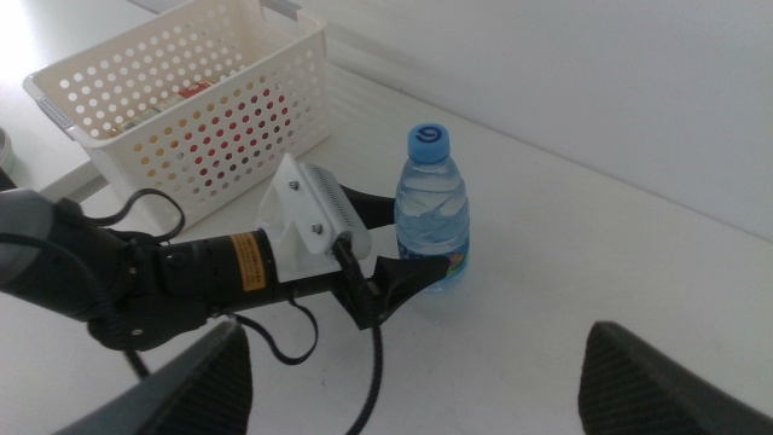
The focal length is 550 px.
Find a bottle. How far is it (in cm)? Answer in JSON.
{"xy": [430, 198], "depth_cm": 41.8}
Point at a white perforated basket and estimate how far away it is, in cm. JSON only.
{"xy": [199, 152], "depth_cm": 52.9}
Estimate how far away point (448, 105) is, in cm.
69.1
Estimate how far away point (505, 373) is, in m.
0.449
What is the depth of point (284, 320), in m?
0.499
